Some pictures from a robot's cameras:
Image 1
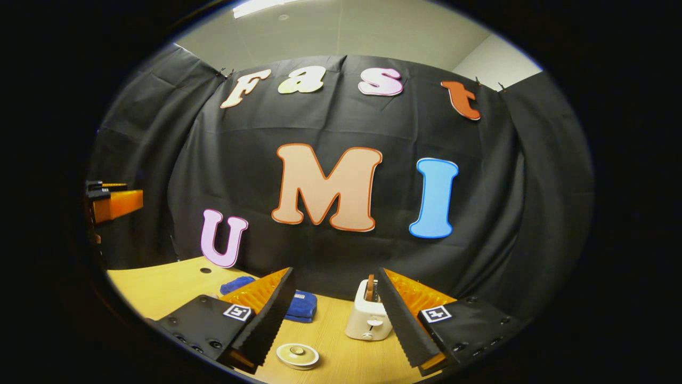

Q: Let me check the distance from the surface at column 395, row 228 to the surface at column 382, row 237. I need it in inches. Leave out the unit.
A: 2.3
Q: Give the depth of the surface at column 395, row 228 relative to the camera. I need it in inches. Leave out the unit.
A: 21.7
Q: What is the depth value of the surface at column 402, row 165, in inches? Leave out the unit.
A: 21.9
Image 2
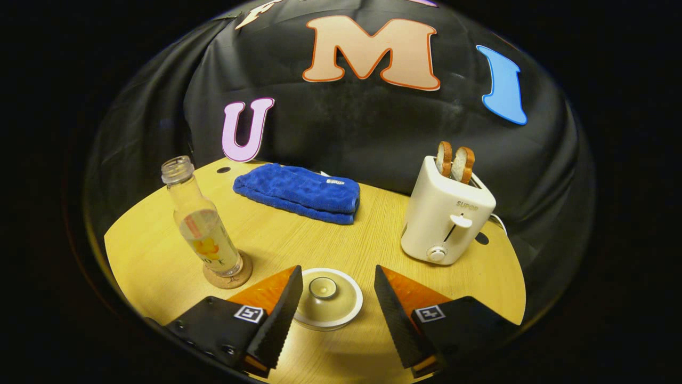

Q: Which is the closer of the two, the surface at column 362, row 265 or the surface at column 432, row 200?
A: surface at column 432, row 200
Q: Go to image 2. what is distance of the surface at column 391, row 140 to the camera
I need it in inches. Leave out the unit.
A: 17.3
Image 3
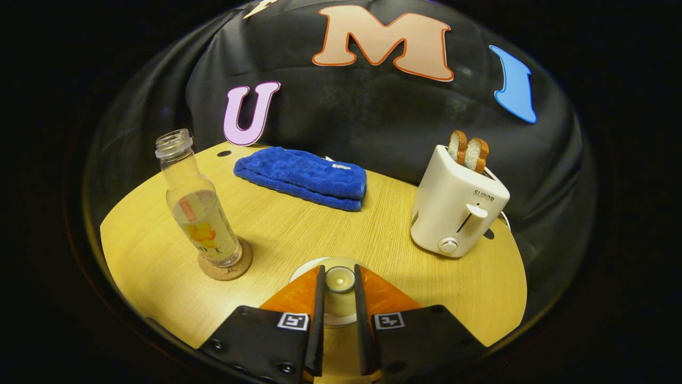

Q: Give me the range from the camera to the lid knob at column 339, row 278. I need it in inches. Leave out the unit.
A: 5.0
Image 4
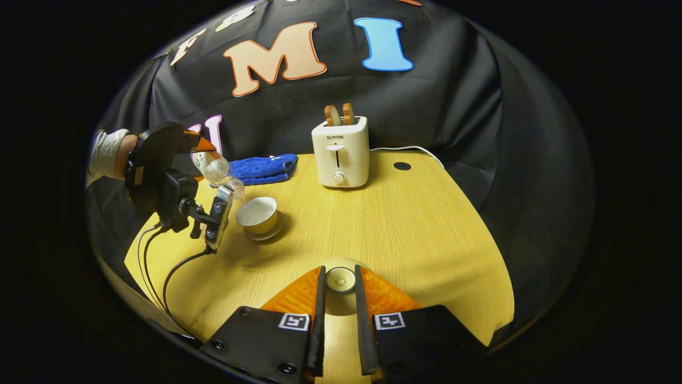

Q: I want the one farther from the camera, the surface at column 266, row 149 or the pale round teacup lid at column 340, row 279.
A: surface at column 266, row 149
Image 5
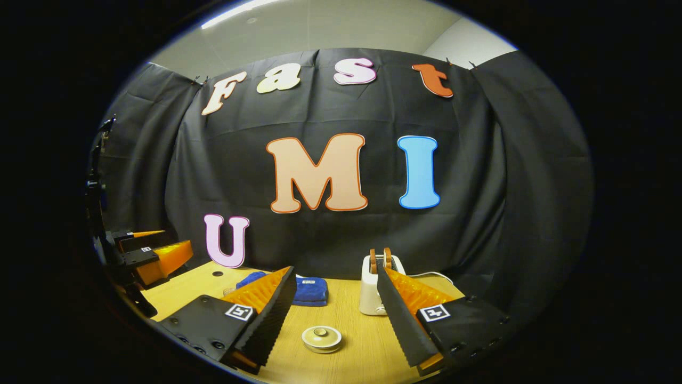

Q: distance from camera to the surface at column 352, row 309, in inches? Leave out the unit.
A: 16.9
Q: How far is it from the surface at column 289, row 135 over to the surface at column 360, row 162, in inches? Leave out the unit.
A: 12.1
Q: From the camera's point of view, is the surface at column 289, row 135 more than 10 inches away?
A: yes
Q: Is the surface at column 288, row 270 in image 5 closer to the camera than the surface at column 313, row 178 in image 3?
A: yes
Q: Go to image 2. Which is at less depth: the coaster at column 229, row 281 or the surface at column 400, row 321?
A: surface at column 400, row 321
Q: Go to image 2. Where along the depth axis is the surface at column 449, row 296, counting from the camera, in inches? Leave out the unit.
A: 8.0
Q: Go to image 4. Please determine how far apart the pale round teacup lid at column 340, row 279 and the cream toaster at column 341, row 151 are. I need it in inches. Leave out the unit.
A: 11.8
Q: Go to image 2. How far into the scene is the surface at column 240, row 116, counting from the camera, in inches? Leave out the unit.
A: 21.0
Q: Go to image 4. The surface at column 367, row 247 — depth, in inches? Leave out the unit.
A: 10.8
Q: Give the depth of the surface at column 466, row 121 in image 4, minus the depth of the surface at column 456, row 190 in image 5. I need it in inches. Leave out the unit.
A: -5.5
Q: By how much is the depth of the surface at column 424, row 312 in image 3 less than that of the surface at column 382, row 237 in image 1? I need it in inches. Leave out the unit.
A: 19.7
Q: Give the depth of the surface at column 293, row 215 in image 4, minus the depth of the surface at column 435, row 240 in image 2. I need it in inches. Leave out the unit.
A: 4.9
